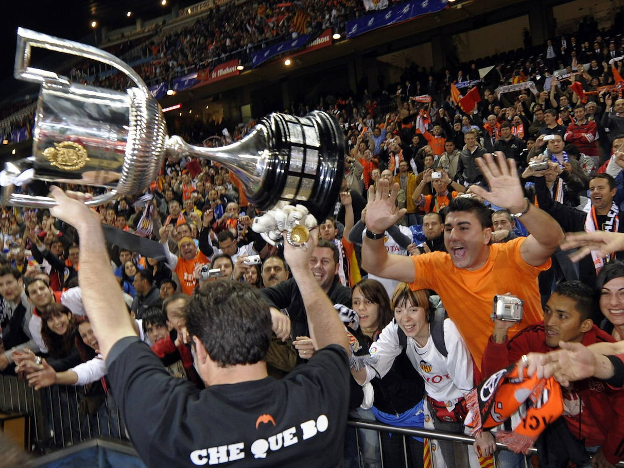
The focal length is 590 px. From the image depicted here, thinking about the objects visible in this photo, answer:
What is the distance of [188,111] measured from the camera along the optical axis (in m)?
24.1

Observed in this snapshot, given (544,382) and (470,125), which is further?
(470,125)

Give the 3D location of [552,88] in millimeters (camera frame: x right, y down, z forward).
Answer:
(3599, -2176, 8915)

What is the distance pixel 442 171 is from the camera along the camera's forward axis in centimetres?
573

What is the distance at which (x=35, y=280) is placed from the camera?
14.4 feet

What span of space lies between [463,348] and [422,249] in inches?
80.1

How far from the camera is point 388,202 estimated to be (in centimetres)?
271

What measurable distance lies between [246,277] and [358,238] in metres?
1.09

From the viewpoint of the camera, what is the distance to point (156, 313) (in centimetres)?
371

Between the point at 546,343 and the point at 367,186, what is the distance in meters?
5.77

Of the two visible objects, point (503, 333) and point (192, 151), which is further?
point (503, 333)

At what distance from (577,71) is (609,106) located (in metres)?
2.22

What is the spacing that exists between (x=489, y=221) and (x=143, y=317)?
2209mm

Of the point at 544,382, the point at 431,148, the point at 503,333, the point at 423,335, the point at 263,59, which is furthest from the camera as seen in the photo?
the point at 263,59

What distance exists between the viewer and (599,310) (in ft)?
8.80

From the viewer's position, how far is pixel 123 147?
143 centimetres

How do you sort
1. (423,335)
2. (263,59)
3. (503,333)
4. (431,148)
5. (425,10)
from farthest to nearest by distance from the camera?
(263,59), (425,10), (431,148), (423,335), (503,333)

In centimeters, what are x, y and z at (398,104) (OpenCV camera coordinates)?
(208, -312, 1427)

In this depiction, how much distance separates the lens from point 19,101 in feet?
89.4

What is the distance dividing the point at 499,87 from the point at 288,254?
1039 centimetres

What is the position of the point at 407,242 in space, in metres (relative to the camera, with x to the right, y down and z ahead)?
(0.75, 0.07, 4.69)

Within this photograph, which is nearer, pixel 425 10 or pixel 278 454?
pixel 278 454

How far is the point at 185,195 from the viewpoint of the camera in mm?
10364
